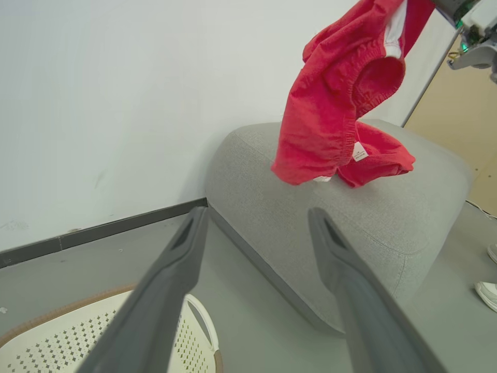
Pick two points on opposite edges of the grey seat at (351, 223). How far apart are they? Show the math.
Actual span: about 53.4 cm
Opposite edges: (215, 154), (431, 264)
Span in the image = sqrt((431 - 215)^2 + (264 - 154)^2) = 242 px
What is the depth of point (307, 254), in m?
0.506
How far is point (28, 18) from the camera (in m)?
0.345
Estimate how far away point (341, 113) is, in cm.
31.4
